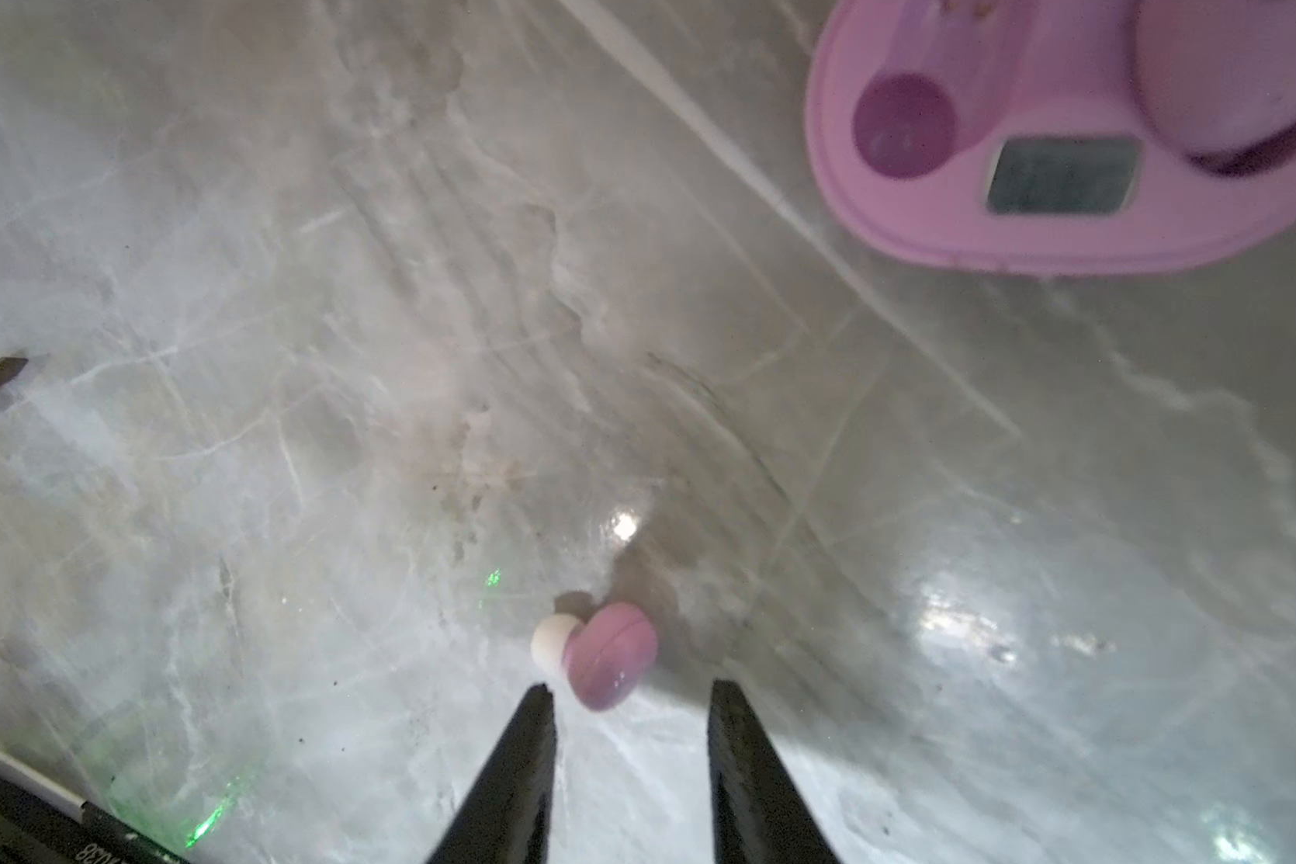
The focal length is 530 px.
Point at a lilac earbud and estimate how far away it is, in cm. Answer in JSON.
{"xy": [601, 654], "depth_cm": 10.5}
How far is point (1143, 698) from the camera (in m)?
0.087
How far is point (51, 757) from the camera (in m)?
0.202
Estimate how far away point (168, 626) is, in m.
0.163
